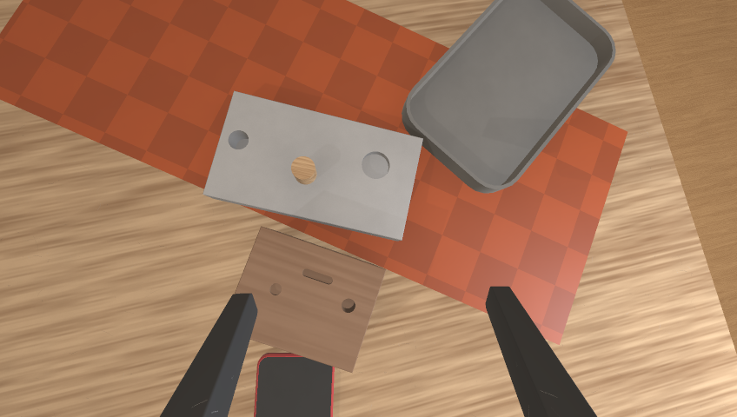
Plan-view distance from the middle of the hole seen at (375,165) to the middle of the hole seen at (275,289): 0.135 m
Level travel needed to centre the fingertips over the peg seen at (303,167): 0.100 m
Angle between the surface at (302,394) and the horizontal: 0°
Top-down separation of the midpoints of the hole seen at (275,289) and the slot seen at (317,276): 0.032 m
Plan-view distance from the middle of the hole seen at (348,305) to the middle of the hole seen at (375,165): 0.124 m
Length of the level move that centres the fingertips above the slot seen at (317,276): 0.029 m
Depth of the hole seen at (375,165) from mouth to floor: 0.008 m
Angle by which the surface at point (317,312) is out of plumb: 90°
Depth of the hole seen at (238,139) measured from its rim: 0.024 m
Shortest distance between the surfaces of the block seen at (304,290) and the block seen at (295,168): 0.017 m
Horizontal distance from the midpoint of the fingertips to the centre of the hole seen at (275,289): 0.060 m
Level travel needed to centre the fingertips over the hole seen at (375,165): 0.102 m
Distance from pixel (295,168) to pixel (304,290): 0.102 m
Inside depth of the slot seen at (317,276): 0.006 m
